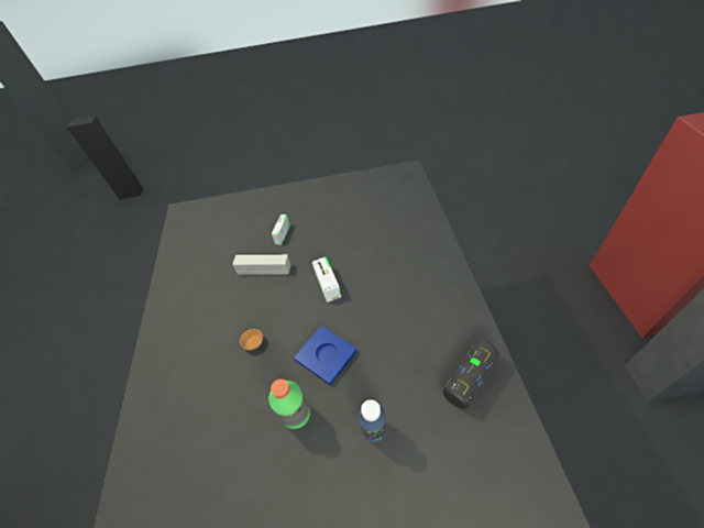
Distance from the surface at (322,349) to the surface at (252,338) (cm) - 16.8 centimeters
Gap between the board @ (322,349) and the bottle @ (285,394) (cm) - 5.4 centimeters
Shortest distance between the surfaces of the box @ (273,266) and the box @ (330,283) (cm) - 6.9 centimeters
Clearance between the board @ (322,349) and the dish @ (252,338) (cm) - 8.4 centimeters
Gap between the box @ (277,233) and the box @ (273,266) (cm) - 7.1 centimeters
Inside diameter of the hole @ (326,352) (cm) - 4.7 centimeters
